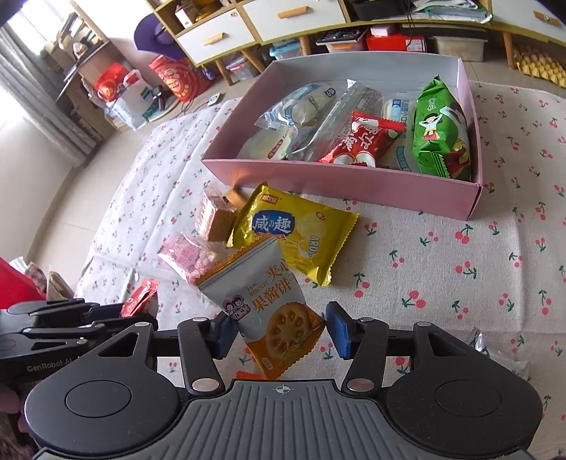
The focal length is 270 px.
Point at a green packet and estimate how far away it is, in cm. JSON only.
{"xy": [441, 144], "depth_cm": 14.6}
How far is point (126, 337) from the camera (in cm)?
7.5
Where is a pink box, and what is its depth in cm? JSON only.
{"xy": [390, 72], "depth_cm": 25.5}
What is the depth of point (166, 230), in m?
0.301
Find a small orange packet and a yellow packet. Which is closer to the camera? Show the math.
Small orange packet: pixel (254, 286), depth ≈ 11.7 cm
Yellow packet: pixel (311, 232), depth ≈ 19.7 cm
Depths: 11.7 < 19.7
Closer: small orange packet
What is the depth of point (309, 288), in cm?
19.8
